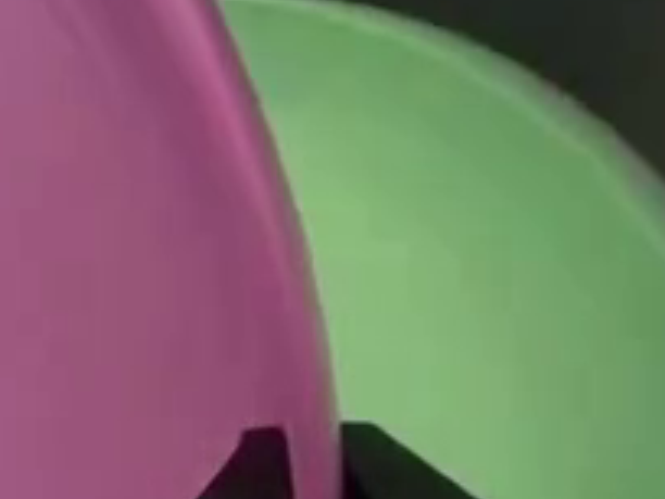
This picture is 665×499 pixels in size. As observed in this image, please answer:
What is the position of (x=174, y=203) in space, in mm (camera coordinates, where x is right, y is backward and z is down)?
(-16, -106, -5)

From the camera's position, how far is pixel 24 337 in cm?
12.1

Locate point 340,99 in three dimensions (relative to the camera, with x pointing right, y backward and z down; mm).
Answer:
(1, -262, -37)

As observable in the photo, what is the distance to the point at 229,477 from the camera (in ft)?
0.296

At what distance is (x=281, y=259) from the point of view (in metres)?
0.084

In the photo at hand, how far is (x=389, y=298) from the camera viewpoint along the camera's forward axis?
248 millimetres

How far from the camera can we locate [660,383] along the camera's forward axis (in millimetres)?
215

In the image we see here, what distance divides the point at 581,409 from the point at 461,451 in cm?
2.6

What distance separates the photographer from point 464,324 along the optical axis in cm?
24.3

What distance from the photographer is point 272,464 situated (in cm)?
9.3

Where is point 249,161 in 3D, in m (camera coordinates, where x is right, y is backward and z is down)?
(-0.007, -0.083, -0.007)

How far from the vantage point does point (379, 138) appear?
260mm

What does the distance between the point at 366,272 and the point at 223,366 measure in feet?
0.473

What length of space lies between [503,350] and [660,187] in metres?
0.072

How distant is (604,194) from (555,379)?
0.041m

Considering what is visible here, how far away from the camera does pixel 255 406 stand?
0.347 ft

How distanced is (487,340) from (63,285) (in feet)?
0.458
